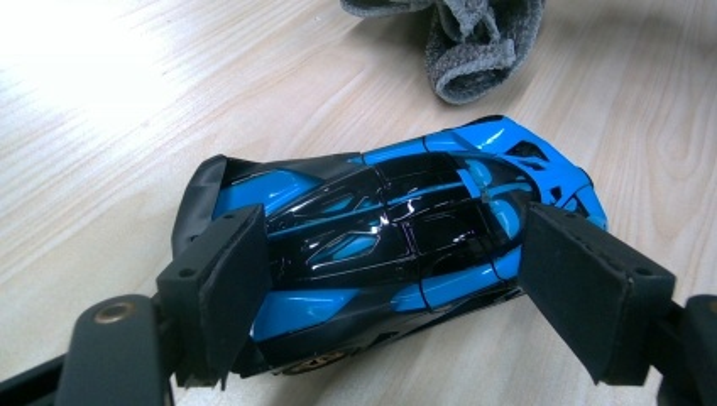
<question>From the camera's viewpoint, is the point at (354, 46) closer in than the car at (381, 229)? Return a boolean.</question>
<answer>False</answer>
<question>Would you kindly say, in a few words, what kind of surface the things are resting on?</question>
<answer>A light wood-grain surface</answer>
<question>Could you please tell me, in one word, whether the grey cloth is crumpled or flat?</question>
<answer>Crumpled</answer>
<question>Estimate depth: the cloth at (479, 43). (in inches) No need to be exact. Number only.</question>
<answer>7</answer>
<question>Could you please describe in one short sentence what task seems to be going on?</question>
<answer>The gripper seems to be picking up or putting down a blue and black toy car.</answer>
